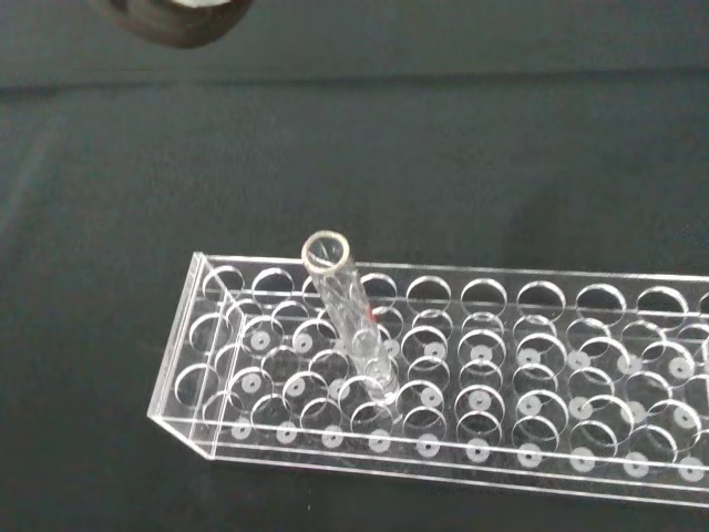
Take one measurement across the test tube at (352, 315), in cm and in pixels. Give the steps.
Physical span ≈ 1.6 cm
Endpoints: (332, 323), (370, 309)
Span in the image = √((370 - 332)² + (323 - 309)²) = 40 px
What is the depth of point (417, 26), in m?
0.487
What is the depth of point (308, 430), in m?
0.338
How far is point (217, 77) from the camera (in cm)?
48.9
